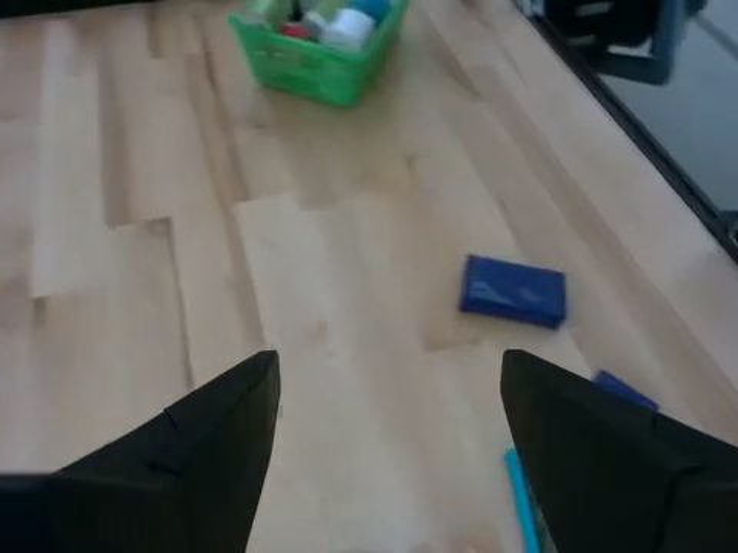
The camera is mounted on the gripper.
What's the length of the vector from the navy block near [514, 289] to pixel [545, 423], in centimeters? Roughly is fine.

22 centimeters

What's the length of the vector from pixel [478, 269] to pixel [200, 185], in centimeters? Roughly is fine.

20 centimeters

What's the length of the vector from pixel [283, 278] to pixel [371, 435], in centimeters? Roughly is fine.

11 centimeters

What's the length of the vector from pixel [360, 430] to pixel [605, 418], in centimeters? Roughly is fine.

20 centimeters

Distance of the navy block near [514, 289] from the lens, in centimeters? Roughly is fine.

30 centimeters

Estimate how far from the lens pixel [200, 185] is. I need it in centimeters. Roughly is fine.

35 centimeters

